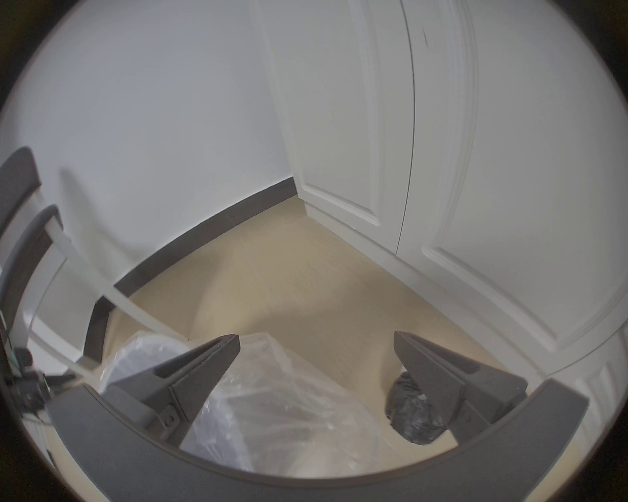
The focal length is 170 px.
Quick one: depth of the spot at 163,313 (cm)? Round it. Use a full sentence.

The spot at 163,313 has a depth from the camera of 43 cm.

Could you estimate how much farther the spot at 340,215 is from the camera than the spot at 396,323 (cm)? Round it. Use a full sentence.

With the spot at 396,323 set to zero depth, the spot at 340,215 sits at 11 cm.

Let me know whether the spot at 425,155 is farther from the camera than 7 cm.

Yep

Depth reading at the spot at 324,165 (cm)? Round it. Use a full sentence.

Seen from the camera, the spot at 324,165 lies at a depth of 37 cm.

